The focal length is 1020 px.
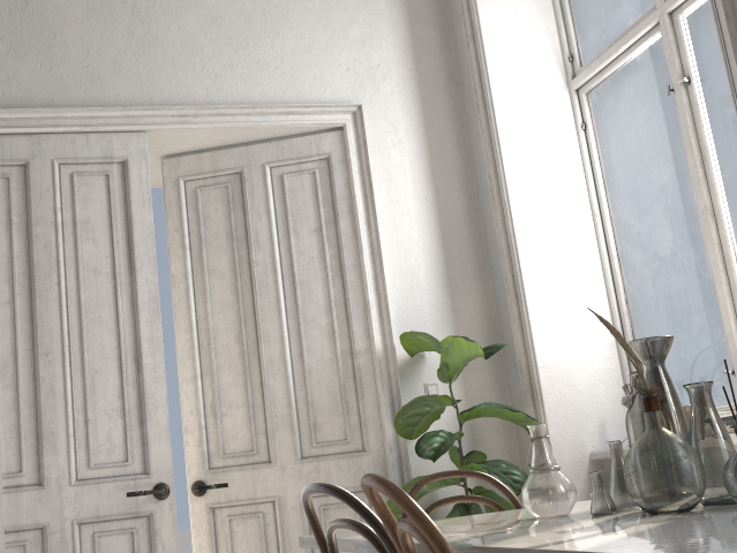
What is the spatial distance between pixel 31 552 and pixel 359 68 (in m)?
3.03

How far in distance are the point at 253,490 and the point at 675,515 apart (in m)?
3.51

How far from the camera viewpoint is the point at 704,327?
15.5ft

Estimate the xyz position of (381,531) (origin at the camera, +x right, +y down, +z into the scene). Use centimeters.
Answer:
(2, 51, 206)

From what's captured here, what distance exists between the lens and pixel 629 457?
2.12m

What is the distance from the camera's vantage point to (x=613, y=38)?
5.25m

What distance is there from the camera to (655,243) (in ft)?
16.5

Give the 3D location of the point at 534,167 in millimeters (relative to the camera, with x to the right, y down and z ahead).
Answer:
(870, -575, 5428)

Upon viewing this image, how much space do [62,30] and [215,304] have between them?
5.43 ft

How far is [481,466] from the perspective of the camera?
475 centimetres

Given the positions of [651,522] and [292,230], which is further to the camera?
[292,230]

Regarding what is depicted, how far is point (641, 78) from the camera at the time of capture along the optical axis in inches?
198

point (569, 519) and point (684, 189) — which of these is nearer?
point (569, 519)

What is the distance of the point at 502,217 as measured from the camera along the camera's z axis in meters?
5.40

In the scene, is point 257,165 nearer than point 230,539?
No

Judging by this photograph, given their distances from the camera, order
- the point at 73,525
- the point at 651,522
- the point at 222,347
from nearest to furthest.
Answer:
the point at 651,522 < the point at 73,525 < the point at 222,347

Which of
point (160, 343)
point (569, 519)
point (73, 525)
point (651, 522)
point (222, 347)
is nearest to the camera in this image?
point (651, 522)

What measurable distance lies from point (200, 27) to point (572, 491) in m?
3.77

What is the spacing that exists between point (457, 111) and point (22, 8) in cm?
243

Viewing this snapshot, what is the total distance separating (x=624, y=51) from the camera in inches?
202

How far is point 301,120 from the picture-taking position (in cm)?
549

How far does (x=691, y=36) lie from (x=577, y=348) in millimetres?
1611

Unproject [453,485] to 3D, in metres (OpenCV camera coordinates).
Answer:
(0.43, 1.06, 5.28)
